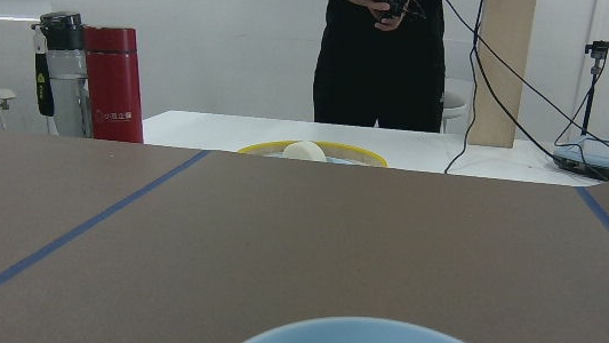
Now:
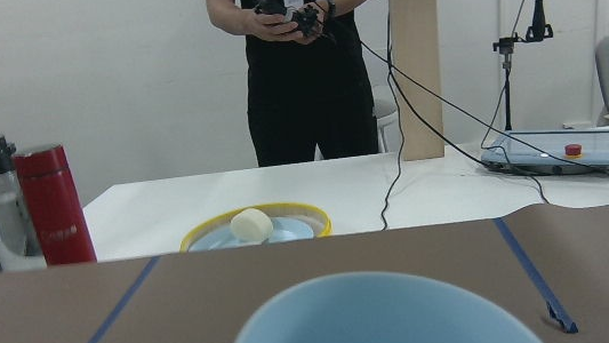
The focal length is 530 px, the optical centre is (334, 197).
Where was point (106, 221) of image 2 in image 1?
[159, 136]
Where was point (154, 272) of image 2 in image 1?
[201, 162]
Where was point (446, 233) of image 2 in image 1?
[520, 188]
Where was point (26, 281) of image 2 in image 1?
[72, 149]
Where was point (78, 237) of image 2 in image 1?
[130, 124]
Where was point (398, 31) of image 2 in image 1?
[493, 4]
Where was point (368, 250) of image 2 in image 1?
[432, 187]
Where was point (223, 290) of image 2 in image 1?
[271, 190]
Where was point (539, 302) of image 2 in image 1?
out of view
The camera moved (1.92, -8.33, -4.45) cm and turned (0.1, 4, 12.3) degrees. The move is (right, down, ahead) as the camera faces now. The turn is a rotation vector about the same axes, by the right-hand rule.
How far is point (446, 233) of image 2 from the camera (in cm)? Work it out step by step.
Same point in image 1: (520, 188)
Lens distortion: small
With the camera's turn undone = (520, 188) rotated by (-0.1, -4, -12.3) degrees = (474, 154)
Parallax in y = 154 - 233 = -79 px
Pixels from centre = 154 - 197 = -43 px
Depth = (focal length * move down - pixels from centre * move ahead) / parallax = (530 * (-8.33) - (-43) * (-4.45)) / (-79) = (-4414.9 - 191.35) / (-79) = -4606.25 / (-79) = 58.3 cm
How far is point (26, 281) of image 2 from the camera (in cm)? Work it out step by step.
Same point in image 1: (72, 149)
Lens distortion: small
With the camera's turn undone = (72, 149) rotated by (-0.1, -4, -12.3) degrees = (20, 211)
Parallax in y = 211 - 281 = -70 px
Pixels from centre = 211 - 197 = 14 px
Depth = (focal length * move down - pixels from centre * move ahead) / parallax = (530 * (-8.33) - 14 * (-4.45)) / (-70) = (-4414.9 - (-62.3)) / (-70) = -4352.6 / (-70) = 62.2 cm
